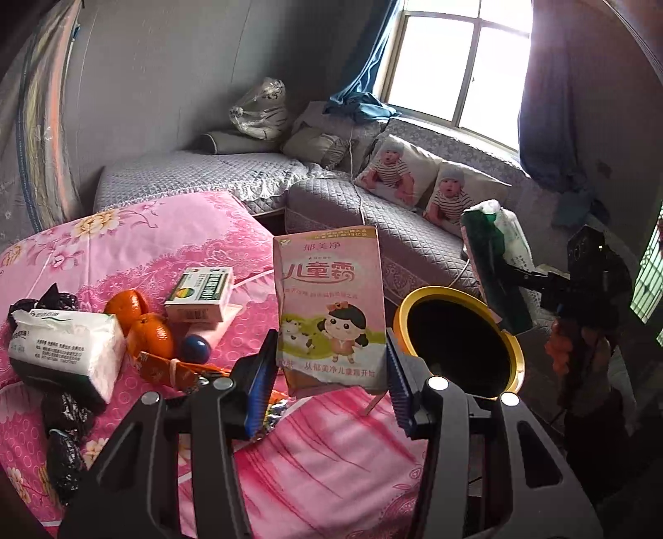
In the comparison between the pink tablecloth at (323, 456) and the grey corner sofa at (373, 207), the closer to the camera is the pink tablecloth.
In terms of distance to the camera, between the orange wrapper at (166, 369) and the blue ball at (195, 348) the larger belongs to the blue ball.
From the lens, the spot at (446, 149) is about 1.28m away.
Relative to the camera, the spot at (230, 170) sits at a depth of 1.18m.
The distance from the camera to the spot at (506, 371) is 0.36m.
